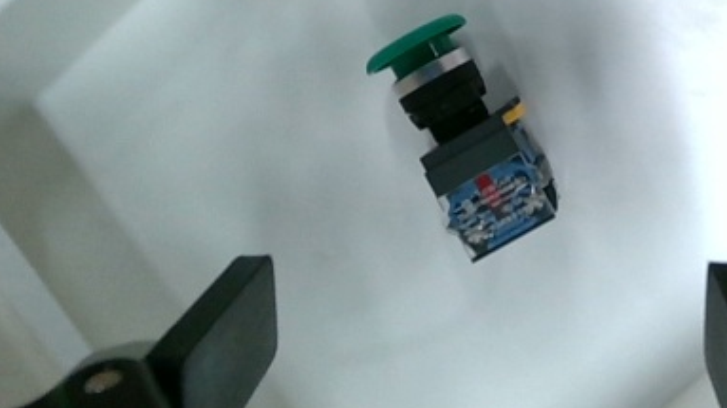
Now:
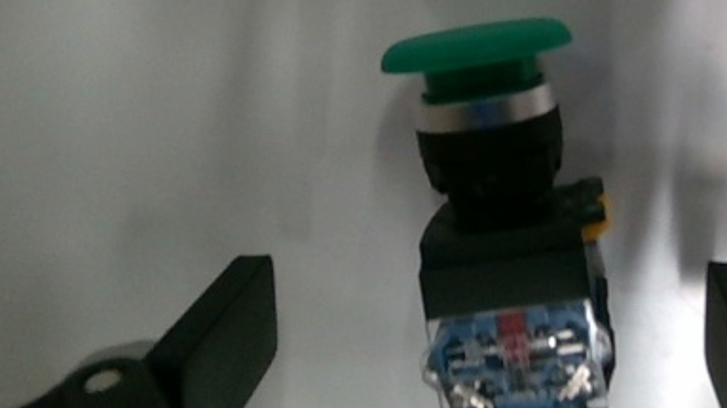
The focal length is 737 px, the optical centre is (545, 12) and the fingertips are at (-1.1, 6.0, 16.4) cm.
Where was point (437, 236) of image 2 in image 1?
[428, 151]
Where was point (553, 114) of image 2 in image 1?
[469, 62]
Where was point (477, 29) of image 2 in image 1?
[410, 32]
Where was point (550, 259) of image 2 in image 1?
[493, 138]
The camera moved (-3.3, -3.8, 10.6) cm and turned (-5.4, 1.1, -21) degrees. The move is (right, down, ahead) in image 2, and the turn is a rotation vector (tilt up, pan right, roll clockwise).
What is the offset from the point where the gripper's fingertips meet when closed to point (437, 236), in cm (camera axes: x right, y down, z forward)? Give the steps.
Match in image 1: (428, 151)
Lens distortion: small
Without the rotation = (428, 151) rotated by (5.4, -1.1, 21) degrees = (386, 29)
Disparity in y = 29 − 236 = -207 px
Pixels from centre = 29 − 12 = 17 px
Depth = (focal length × move down − pixels from centre × move ahead) ÷ disparity = (737 × (-3.8) − 17 × 10.6) ÷ (-207) = (-2800.6 − 180.2) ÷ (-207) = -2980.8 ÷ (-207) = 14.4 cm
Right of the camera = (x − centre x) × depth ÷ focal length = (437 − 545) × 14.4 ÷ 737 = -2.1 cm
Down from the camera = (y − centre y) × depth ÷ focal length = (236 − 12) × 14.4 ÷ 737 = 4.4 cm
From the fingertips = (right, down, depth) − fingertips = (-2.1, 4.4, 14.4) − (-1.1, 6.0, 16.4) = (-1.0, -1.6, -2.0) cm
Would closing now pinch that exact spot? no
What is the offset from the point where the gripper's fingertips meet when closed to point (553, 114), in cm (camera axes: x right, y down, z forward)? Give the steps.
Match in image 1: (469, 62)
Lens distortion: small
Without the rotation = (469, 62) rotated by (5.4, -1.1, 21) degrees = (455, -39)
Disparity in y = -39 − 114 = -153 px
Pixels from centre = -39 − 12 = -51 px
Depth = (focal length × move down − pixels from centre × move ahead) ÷ disparity = (737 × (-3.8) − (-51) × 10.6) ÷ (-153) = (-2800.6 − (-540.6)) ÷ (-153) = -2260 ÷ (-153) = 14.8 cm
Right of the camera = (x − centre x) × depth ÷ focal length = (553 − 545) × 14.8 ÷ 737 = 0.2 cm
Down from the camera = (y − centre y) × depth ÷ focal length = (114 − 12) × 14.8 ÷ 737 = 2.0 cm
From the fingertips = (right, down, depth) − fingertips = (0.2, 2.0, 14.8) − (-1.1, 6.0, 16.4) = (1.3, -4.0, -1.6) cm
Would closing now pinch that exact spot? no
